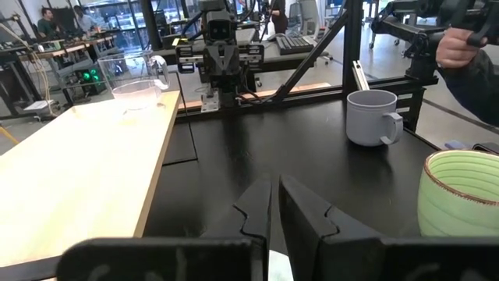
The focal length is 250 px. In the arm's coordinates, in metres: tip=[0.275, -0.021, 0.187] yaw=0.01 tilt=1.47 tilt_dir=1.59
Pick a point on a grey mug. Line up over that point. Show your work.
Grey mug: at (375, 123)
Going straight down, the gripper lands: below the picture
Error right in the picture ≈ 0.199 m
Error up in the picture ≈ 0.331 m
Picture right, in the arm's axes = (cos(yaw), sin(yaw)) = (cos(0.01), sin(0.01)) = (1.000, 0.010)
Picture up, in the arm's axes = (-sin(yaw), cos(yaw)) = (-0.010, 1.000)
Move = error right · picture right + error up · picture up = 0.199 · (1.000, 0.010) + 0.331 · (-0.010, 1.000) = (0.196, 0.333) m
Goal = tip + move = (0.275, -0.021) + (0.196, 0.333) = (0.471, 0.312) m
Length of the move = √(0.196² + 0.333²) = 0.386 m
Lined up before moving (within 0.02 m)? 0.386 ≥ 0.02, so no
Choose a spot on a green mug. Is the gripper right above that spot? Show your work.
Green mug: at (458, 196)
Going straight down, the gripper lands: below the picture
Error right in the picture ≈ 0.162 m
Error up in the picture ≈ 0.086 m
Picture right, in the arm's axes = (cos(yaw), sin(yaw)) = (cos(0.01), sin(0.01)) = (1.000, 0.010)
Picture up, in the arm's axes = (-sin(yaw), cos(yaw)) = (-0.010, 1.000)
Move = error right · picture right + error up · picture up = 0.162 · (1.000, 0.010) + 0.086 · (-0.010, 1.000) = (0.161, 0.088) m
Goal = tip + move = (0.275, -0.021) + (0.161, 0.088) = (0.436, 0.067) m
Length of the move = √(0.161² + 0.088²) = 0.183 m
Lined up (within 0.02 m)? 0.183 ≥ 0.02, so no
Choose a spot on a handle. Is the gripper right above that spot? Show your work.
Handle: at (395, 118)
Going straight down, the gripper lands: below the picture
Error right in the picture ≈ 0.220 m
Error up in the picture ≈ 0.306 m
Picture right, in the arm's axes = (cos(yaw), sin(yaw)) = (cos(0.01), sin(0.01)) = (1.000, 0.010)
Picture up, in the arm's axes = (-sin(yaw), cos(yaw)) = (-0.010, 1.000)
Move = error right · picture right + error up · picture up = 0.220 · (1.000, 0.010) + 0.306 · (-0.010, 1.000) = (0.217, 0.308) m
Goal = tip + move = (0.275, -0.021) + (0.217, 0.308) = (0.492, 0.287) m
Length of the move = √(0.217² + 0.308²) = 0.377 m
Lined up (within 0.02 m)? 0.377 ≥ 0.02, so no
